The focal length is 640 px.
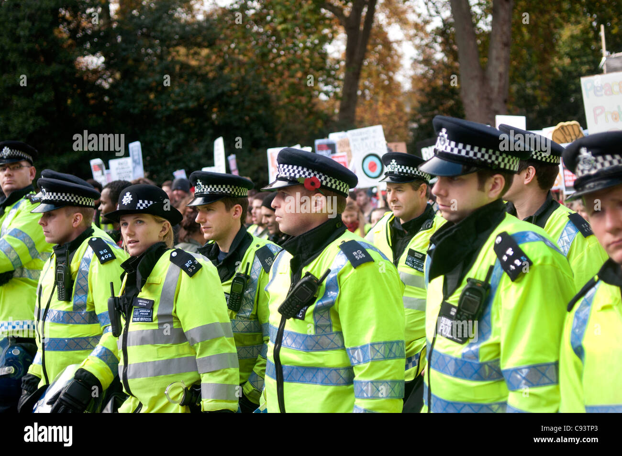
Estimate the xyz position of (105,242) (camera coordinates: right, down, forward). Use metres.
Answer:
(-1.44, 0.10, 4.48)

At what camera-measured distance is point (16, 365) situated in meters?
5.10

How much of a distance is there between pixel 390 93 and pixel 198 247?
25287 millimetres

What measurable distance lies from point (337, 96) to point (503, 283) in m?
18.8

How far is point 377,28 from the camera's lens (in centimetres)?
2888

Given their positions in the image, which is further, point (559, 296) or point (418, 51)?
point (418, 51)

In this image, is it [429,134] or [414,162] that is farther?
[429,134]

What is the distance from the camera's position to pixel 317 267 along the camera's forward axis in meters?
3.13

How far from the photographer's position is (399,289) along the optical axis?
3.08 m

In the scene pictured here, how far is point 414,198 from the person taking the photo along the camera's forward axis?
16.8 ft

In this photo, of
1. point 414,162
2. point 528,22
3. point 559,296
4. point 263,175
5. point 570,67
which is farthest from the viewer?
point 570,67

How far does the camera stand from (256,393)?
14.1ft

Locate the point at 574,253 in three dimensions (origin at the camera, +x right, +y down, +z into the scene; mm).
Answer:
(1513, 146, 3658)

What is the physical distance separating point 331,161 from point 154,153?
19.4 m

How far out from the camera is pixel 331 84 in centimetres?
2048

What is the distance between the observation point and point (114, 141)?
2181 centimetres

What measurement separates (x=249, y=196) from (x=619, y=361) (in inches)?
305

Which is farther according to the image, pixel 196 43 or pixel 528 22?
pixel 196 43

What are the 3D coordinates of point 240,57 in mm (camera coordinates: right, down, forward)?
(-2543, -6156, 22953)

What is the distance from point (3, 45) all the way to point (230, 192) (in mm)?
18033

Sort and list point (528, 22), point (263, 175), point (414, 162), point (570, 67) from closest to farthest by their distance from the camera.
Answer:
1. point (414, 162)
2. point (528, 22)
3. point (263, 175)
4. point (570, 67)

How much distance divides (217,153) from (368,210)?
3.45 meters

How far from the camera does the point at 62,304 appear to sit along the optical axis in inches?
173
